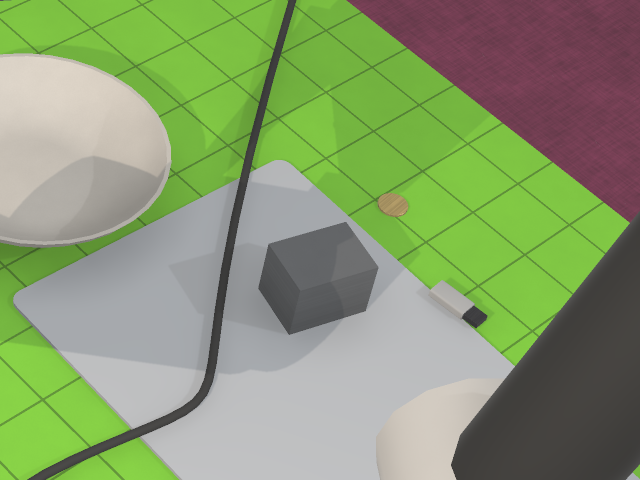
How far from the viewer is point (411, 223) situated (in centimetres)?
134.9

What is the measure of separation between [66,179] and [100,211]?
0.125 ft

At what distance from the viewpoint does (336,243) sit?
1258 millimetres

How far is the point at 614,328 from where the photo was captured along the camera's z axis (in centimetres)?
81.6

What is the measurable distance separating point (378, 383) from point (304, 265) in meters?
0.090

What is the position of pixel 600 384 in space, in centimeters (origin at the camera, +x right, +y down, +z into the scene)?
(12.0, 6.2, 82.8)

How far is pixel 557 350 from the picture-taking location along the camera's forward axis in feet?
2.774

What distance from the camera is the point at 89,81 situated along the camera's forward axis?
1347 millimetres

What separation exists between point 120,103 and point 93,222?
10.1 cm

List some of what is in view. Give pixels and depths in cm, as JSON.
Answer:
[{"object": "coin", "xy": [392, 205], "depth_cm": 135.5}]

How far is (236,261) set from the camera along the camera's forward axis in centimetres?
129.1

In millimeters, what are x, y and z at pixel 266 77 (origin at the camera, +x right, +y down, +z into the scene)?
(-39, -119, 1417)

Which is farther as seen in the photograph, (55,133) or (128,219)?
(55,133)

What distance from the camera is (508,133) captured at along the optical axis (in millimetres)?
1433

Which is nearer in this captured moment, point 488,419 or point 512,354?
point 488,419

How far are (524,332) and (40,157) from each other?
0.351m

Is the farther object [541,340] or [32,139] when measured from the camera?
[32,139]

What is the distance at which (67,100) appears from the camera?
134.8 centimetres
